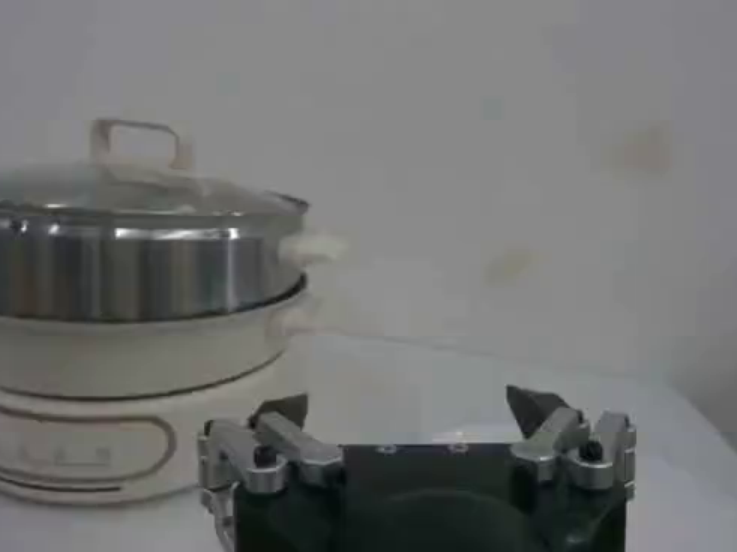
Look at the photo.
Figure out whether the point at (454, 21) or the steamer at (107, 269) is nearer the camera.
the steamer at (107, 269)
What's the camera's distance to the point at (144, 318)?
around 12.9 inches
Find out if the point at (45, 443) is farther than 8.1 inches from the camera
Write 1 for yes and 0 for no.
1
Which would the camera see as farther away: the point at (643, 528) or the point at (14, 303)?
the point at (643, 528)
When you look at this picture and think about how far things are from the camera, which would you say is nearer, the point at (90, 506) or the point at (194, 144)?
the point at (90, 506)
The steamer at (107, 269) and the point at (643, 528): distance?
around 17.3 inches
